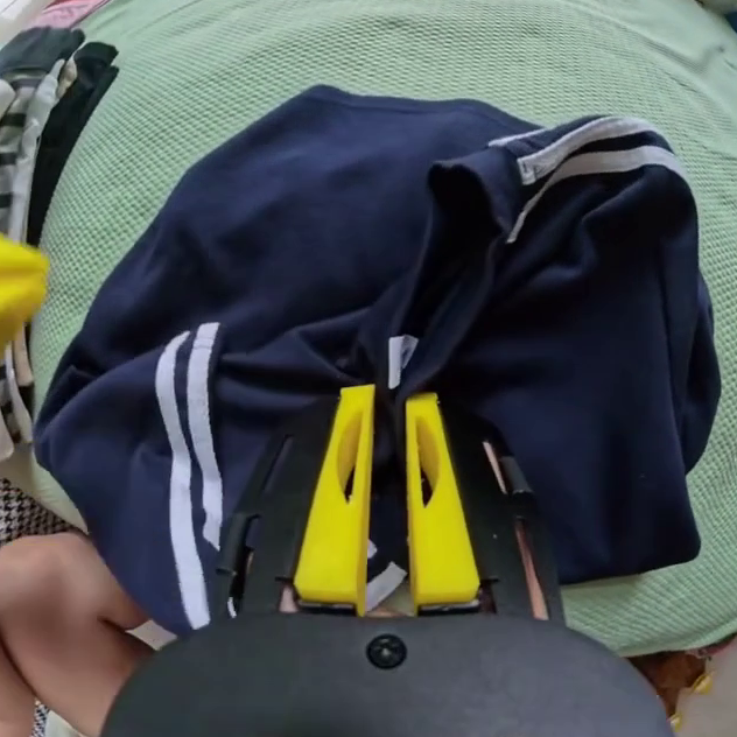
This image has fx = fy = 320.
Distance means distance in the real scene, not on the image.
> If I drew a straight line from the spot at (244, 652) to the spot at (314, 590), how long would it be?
0.020 m
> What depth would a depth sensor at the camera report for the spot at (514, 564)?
0.058 m
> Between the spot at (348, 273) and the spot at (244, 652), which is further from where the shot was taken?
The spot at (348, 273)
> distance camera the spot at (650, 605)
0.156 m
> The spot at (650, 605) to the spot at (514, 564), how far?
0.269 m
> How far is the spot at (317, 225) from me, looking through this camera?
0.168 m
